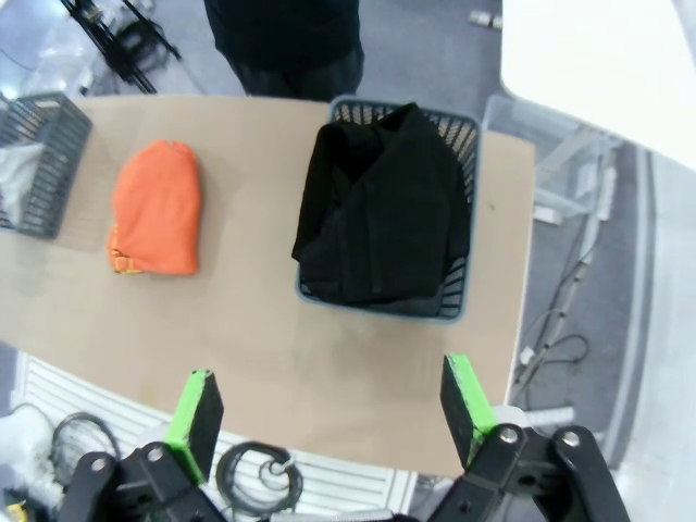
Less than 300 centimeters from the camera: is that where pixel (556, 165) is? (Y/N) Y
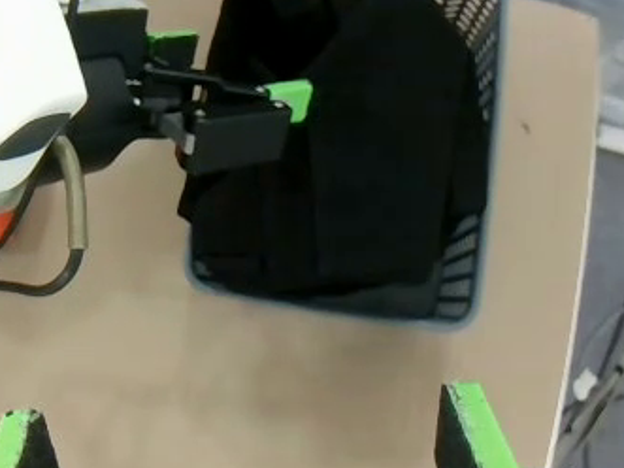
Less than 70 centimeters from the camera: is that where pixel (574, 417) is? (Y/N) N
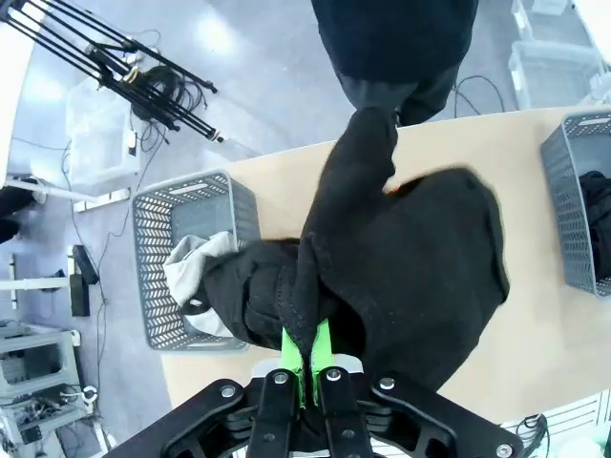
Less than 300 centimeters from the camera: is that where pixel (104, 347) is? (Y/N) Y
